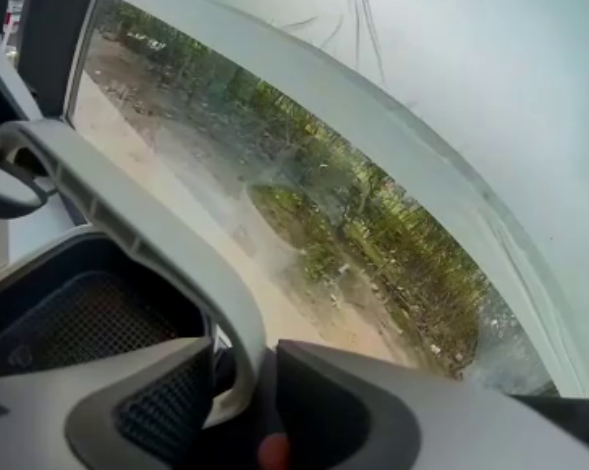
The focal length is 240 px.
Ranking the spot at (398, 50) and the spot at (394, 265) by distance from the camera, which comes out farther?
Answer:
The spot at (394, 265)
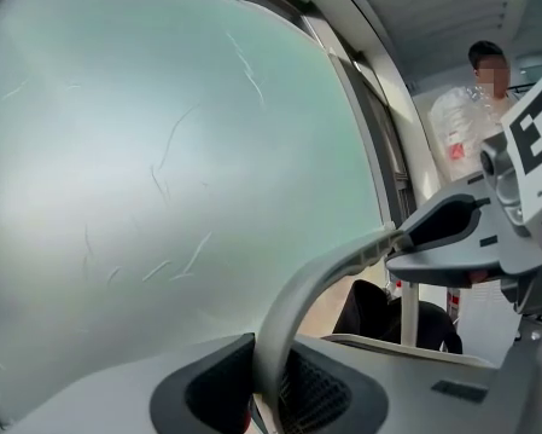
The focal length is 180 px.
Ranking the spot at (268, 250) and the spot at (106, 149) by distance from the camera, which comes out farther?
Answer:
The spot at (268, 250)
